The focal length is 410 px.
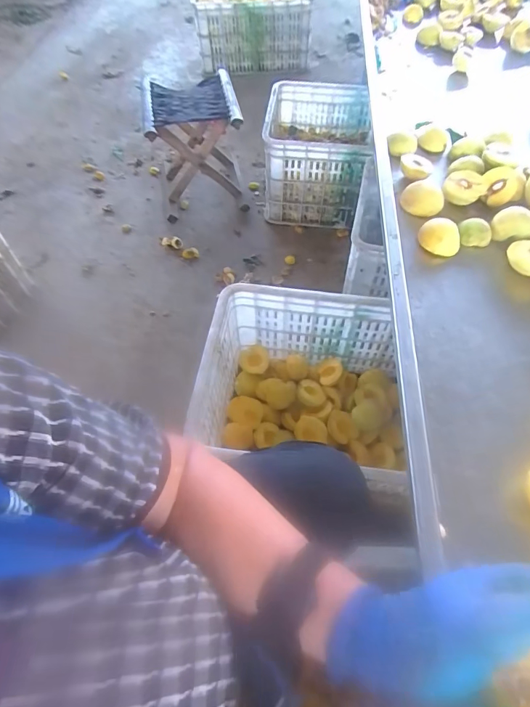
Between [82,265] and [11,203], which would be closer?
[82,265]

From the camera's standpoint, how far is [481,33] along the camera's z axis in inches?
46.51

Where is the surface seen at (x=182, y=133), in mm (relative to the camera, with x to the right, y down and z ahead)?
(-272, -726, 1352)

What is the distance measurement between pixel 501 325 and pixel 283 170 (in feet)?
2.70

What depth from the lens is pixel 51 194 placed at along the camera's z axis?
1.51m

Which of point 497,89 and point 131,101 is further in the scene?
point 131,101

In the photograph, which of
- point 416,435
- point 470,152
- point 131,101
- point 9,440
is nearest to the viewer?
point 9,440

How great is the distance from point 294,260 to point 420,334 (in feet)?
2.38

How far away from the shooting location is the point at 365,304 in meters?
0.81

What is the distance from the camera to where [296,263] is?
1263mm

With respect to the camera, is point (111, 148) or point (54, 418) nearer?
point (54, 418)

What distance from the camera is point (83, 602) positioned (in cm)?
19.2

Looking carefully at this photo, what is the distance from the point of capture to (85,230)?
1381 millimetres

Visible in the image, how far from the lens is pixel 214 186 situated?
1.38 metres

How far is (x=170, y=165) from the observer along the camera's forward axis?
1.50m

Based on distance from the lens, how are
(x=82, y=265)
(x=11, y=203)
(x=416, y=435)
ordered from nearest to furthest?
(x=416, y=435) < (x=82, y=265) < (x=11, y=203)

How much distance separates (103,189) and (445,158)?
116.9 centimetres

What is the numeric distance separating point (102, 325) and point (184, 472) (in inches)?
36.54

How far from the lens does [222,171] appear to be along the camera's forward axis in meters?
1.45

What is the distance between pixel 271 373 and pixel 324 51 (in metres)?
1.95

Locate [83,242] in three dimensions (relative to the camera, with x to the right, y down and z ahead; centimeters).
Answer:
(-60.0, -36.7, 135.3)

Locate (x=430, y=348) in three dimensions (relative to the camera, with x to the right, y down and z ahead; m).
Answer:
(0.235, -0.007, 0.584)

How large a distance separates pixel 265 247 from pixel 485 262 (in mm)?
748
